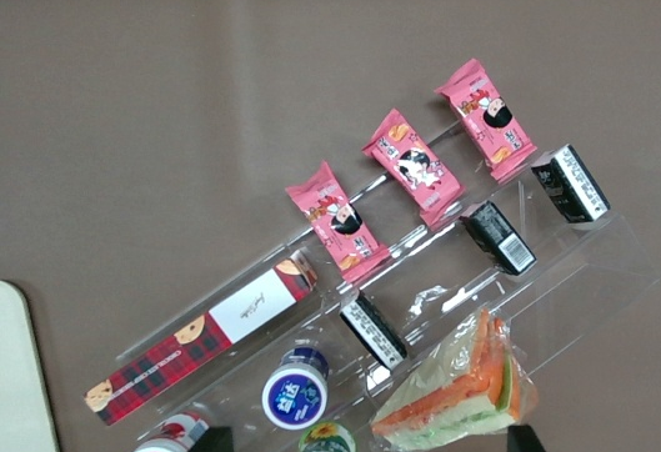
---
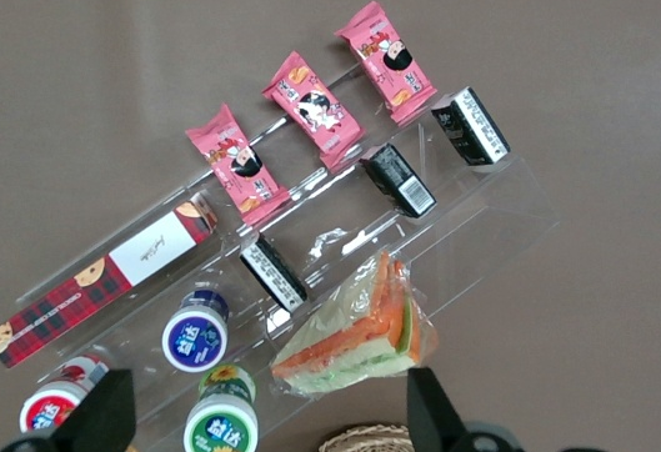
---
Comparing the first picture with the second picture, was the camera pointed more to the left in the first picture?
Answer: yes
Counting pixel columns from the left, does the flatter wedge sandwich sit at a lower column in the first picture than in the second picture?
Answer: no
